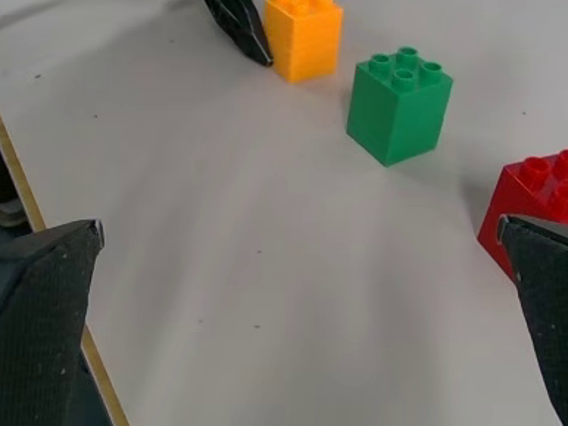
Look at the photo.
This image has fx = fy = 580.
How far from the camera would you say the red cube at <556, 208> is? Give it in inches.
~7.8 in
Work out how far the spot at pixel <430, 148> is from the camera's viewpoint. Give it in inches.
~10.9 in
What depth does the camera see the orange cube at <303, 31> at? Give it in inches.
~11.9 in
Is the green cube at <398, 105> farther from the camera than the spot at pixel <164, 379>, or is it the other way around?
the green cube at <398, 105>
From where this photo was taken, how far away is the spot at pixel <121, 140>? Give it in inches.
~10.7 in
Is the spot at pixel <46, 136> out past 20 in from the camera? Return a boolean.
false
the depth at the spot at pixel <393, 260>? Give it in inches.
~8.8 in
